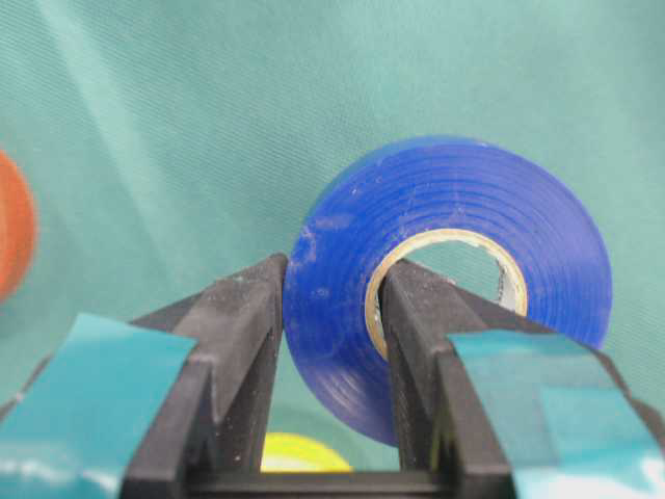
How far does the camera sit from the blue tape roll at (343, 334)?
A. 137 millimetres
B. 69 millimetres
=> A. 137 millimetres
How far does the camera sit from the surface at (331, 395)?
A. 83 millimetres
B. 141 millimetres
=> B. 141 millimetres
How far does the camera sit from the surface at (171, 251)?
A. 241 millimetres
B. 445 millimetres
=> A. 241 millimetres
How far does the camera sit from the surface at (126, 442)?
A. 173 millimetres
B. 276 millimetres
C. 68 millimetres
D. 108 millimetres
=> C. 68 millimetres
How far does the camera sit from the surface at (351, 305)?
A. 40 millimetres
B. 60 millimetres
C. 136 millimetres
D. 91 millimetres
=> C. 136 millimetres
